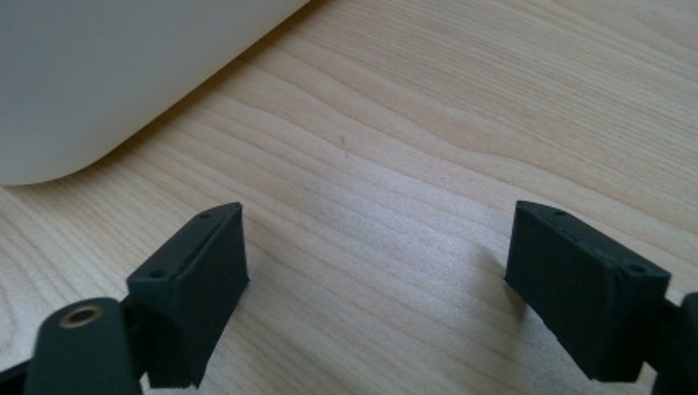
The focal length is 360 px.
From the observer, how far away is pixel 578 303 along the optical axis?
0.224 feet

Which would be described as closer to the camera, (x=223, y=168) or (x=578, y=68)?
(x=223, y=168)

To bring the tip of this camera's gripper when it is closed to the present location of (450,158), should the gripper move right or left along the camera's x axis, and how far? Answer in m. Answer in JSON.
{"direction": "right", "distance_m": 0.027}

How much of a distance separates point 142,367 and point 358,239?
6.5 cm

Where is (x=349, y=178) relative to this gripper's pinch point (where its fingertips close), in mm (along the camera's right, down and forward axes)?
(-8, -13, 9)

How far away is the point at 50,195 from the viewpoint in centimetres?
11.7

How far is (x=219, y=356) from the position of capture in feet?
0.310

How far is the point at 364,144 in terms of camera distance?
0.423ft

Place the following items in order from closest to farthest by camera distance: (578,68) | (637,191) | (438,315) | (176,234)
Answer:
(176,234) < (438,315) < (637,191) < (578,68)

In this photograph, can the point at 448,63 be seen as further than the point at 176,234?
Yes

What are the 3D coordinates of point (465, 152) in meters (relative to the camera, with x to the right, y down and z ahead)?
(0.042, -0.016, 0.128)

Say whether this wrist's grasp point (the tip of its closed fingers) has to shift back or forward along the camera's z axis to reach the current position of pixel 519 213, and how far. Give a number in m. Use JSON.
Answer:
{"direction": "back", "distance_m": 0.028}

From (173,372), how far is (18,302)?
0.072 metres

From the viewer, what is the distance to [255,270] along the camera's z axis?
0.106 meters

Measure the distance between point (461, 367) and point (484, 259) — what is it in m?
0.032

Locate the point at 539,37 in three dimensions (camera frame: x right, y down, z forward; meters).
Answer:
(0.085, -0.072, 0.159)

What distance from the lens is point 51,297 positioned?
101 millimetres

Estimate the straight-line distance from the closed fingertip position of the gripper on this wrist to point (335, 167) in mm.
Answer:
25

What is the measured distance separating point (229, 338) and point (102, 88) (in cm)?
8.1

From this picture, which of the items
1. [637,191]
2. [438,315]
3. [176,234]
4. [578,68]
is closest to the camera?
[176,234]

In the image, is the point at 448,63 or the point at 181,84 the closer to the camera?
the point at 181,84

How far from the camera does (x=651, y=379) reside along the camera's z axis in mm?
80

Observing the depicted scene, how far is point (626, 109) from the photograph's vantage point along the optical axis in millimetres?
139

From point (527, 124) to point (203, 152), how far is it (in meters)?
0.120

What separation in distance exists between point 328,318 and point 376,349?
0.050ft

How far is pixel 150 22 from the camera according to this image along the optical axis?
0.104m

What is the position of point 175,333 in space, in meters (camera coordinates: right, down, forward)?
(-0.030, 0.023, 0.061)
